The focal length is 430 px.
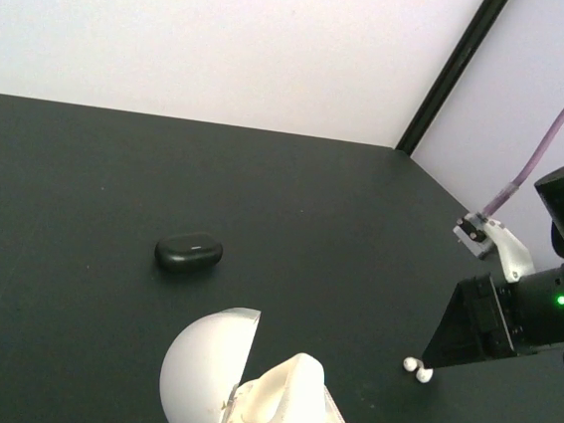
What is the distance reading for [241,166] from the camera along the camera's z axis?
608 millimetres

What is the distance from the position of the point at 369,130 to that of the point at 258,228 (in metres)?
0.478

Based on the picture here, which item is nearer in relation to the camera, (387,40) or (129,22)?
(129,22)

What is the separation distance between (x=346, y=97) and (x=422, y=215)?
265 mm

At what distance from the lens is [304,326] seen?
1.342 feet

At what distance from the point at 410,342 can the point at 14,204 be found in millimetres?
407

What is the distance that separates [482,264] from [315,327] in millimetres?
364

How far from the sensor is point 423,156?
0.932 metres

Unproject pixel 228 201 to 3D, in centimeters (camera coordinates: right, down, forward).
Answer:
(-6.5, -1.2, 52.8)

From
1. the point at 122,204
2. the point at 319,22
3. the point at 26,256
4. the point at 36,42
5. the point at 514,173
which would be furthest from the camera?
the point at 514,173

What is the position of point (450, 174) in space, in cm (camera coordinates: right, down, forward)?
(34.2, -7.5, 87.5)

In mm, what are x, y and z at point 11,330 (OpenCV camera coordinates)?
(-188, 83, 300)

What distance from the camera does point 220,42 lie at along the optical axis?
631mm

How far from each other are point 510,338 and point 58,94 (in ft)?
1.950

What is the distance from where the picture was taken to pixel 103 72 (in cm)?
58.7

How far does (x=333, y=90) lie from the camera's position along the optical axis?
2.573 feet

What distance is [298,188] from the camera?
62.1cm

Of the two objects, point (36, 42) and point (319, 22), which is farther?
point (319, 22)

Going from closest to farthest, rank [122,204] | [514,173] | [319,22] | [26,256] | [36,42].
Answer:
[26,256] → [122,204] → [36,42] → [319,22] → [514,173]

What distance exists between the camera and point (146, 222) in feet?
1.449

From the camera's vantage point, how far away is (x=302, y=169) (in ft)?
2.212

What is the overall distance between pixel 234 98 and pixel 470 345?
0.510 meters
